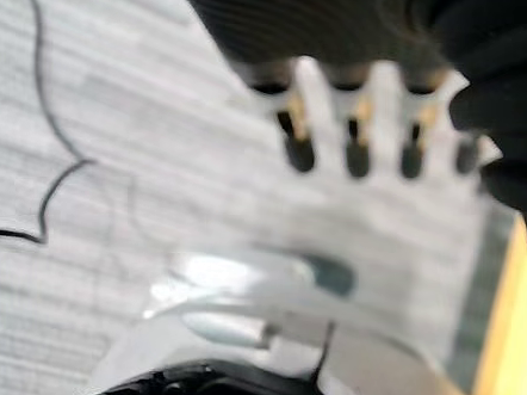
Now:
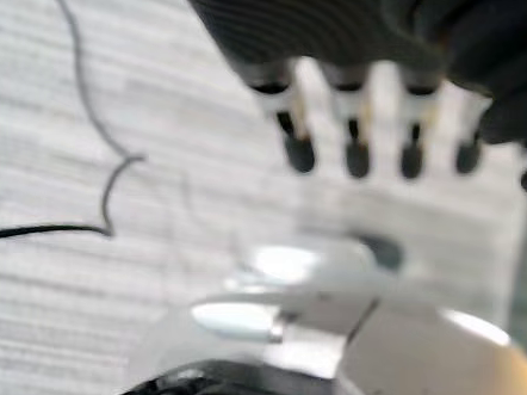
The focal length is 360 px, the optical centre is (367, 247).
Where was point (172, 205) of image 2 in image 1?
[117, 207]
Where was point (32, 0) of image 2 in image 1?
out of view
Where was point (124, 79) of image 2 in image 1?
[84, 73]
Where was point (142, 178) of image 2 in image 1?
[88, 175]
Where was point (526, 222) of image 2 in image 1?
[476, 258]
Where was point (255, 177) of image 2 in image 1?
[211, 187]
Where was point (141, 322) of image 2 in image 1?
[65, 327]
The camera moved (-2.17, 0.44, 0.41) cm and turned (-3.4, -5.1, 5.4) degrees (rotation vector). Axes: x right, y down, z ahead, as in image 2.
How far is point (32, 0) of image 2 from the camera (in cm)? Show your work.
Match in image 1: out of view, so can't triangulate
Depth ~ 45.8 cm
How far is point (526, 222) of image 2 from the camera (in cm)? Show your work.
Match in image 1: (476, 258)
Lens distortion: small
With the camera's turn undone = (476, 258) rotated by (3.4, 5.1, -5.4) degrees = (512, 224)
Disparity in x = 512 - 526 = -14 px
Pixels from centre = 512 - 367 = 145 px
Depth = (focal length * move right - pixels from centre * move ahead) / disparity = (360 * (-2.17) - 145 * 0.41) / (-14) = (-781.2 - 59.45) / (-14) = -840.65 / (-14) = 60.0 cm
